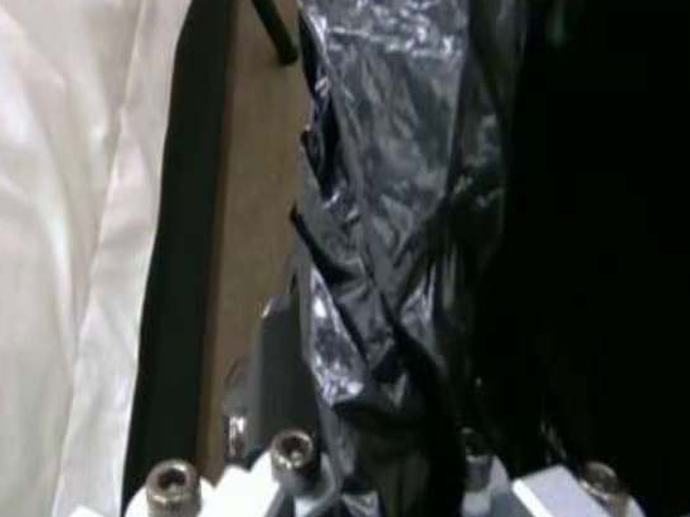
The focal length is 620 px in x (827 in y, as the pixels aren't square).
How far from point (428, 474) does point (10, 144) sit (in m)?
0.23

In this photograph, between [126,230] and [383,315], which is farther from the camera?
[126,230]

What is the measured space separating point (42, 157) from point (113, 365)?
0.289 feet

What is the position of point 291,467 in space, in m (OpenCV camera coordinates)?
(-0.008, 0.023, 0.090)

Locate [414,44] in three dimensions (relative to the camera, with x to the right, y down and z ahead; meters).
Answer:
(0.010, -0.024, 0.094)

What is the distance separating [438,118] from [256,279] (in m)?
0.65

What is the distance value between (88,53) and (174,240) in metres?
0.14

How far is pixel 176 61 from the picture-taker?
0.43m

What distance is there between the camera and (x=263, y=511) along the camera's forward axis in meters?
0.08

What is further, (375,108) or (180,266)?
(180,266)

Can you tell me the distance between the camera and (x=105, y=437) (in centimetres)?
29.4

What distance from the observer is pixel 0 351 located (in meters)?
0.23

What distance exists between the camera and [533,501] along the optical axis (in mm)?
83

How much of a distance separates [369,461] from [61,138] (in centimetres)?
24.5

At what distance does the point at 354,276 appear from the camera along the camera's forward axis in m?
0.10

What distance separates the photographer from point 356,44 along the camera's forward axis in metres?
0.10

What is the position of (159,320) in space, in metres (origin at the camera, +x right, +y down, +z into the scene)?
(-0.124, 0.030, 0.397)

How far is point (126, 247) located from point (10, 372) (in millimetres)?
106

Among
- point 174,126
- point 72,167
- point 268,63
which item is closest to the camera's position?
point 72,167

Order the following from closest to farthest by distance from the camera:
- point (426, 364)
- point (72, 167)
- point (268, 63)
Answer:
point (426, 364)
point (72, 167)
point (268, 63)

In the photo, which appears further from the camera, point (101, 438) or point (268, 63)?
point (268, 63)

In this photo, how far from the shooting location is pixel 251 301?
0.72 m

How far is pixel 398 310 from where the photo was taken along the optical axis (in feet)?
0.30
